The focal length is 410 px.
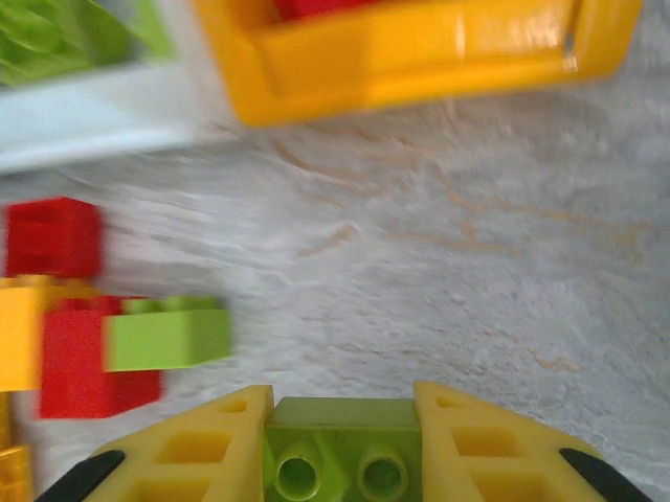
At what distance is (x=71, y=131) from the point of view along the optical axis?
0.151 meters

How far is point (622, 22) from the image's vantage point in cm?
10.9

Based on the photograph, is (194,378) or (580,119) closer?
(580,119)

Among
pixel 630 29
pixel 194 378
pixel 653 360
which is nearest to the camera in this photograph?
pixel 630 29

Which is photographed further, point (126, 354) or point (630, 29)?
point (126, 354)

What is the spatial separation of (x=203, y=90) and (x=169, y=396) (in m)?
0.121

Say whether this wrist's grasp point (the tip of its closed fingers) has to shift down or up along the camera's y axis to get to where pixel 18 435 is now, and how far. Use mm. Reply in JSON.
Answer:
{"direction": "down", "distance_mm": 48}

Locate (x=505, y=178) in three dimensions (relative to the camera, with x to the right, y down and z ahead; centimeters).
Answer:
(6.2, -2.7, 14.9)

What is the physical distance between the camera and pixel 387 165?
6.27 inches

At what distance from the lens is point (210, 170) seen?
177mm

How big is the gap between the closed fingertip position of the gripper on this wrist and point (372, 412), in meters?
0.016

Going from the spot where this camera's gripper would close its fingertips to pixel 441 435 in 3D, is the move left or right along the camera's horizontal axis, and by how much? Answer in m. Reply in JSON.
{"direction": "right", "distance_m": 0.016}

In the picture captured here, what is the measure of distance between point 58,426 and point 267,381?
10.2cm

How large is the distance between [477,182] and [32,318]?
17.3cm

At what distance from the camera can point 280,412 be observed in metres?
0.077

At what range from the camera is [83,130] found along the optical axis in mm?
150

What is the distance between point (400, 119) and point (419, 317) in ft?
0.252

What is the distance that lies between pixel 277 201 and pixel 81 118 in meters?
0.078

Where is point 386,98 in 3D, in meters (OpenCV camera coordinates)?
(0.016, -0.049, 0.131)

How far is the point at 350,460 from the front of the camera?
7.4 centimetres

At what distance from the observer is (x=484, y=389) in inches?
5.59

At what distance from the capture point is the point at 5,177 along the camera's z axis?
0.667 feet

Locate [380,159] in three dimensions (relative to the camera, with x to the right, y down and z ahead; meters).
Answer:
(0.017, -0.036, 0.160)

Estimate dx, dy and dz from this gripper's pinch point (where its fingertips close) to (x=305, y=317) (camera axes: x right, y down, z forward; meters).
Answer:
(-0.013, -0.010, 0.066)

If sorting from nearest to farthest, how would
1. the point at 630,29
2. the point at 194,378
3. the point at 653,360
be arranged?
the point at 630,29 → the point at 653,360 → the point at 194,378

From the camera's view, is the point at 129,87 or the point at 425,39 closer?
the point at 425,39

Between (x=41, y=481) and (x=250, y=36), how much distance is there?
20.3 cm
